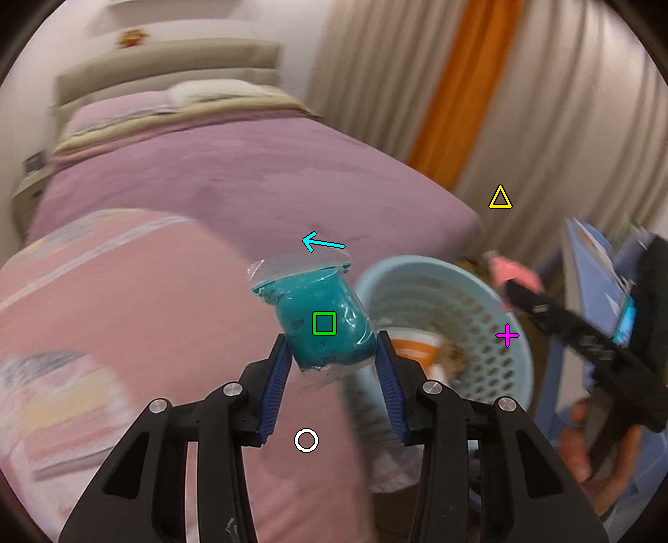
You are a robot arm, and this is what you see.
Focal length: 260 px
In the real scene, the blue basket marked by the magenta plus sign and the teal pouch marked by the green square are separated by 34.0cm, point to point.
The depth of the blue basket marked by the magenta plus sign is 31.6cm.
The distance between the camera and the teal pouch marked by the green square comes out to 11.3cm.
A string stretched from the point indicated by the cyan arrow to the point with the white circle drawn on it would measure 48.8cm.
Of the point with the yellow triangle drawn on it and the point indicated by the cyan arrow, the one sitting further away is the point with the yellow triangle drawn on it.
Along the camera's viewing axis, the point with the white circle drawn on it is 15.3cm out.
